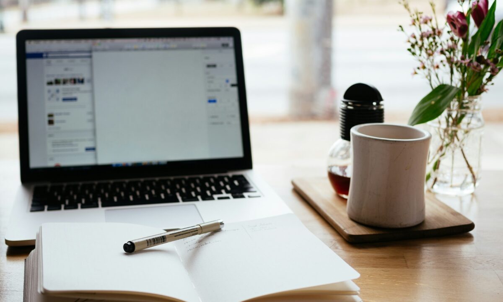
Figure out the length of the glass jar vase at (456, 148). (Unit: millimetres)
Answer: Roughly 125 mm.
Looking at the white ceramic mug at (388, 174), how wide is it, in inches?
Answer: 3.1 in or so.
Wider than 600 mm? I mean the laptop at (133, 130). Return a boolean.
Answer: False
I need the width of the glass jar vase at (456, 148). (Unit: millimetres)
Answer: Roughly 66 mm.
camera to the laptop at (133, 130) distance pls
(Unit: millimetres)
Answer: 1008 mm.
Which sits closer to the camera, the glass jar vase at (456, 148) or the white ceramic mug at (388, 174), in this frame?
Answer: The white ceramic mug.
